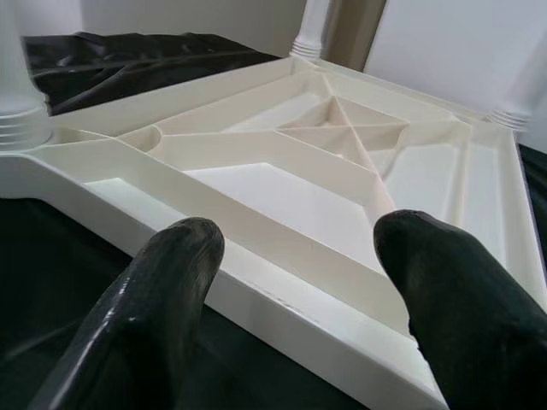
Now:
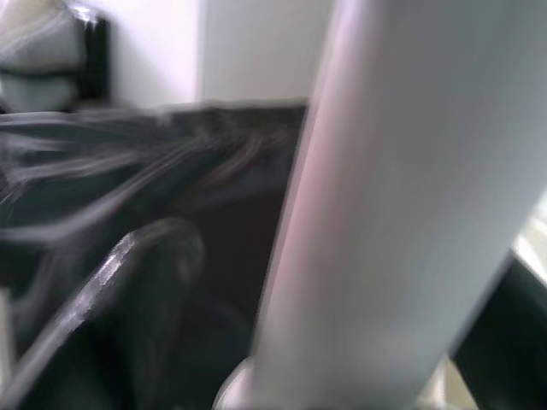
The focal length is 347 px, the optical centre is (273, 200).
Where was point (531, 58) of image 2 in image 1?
out of view
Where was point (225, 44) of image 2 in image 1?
out of view
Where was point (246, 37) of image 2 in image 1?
out of view
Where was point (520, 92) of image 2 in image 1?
out of view
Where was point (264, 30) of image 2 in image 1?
out of view
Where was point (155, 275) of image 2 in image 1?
on the gripper
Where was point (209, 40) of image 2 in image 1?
out of view
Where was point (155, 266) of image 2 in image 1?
on the gripper
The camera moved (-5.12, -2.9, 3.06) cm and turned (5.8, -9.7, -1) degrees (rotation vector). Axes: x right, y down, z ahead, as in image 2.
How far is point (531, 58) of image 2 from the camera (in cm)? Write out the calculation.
Match in image 1: out of view, so can't triangulate
Depth by eye ≈ 4.4 cm
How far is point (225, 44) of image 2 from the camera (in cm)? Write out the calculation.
Match in image 1: out of view, so can't triangulate
Depth by eye ≈ 78.1 cm
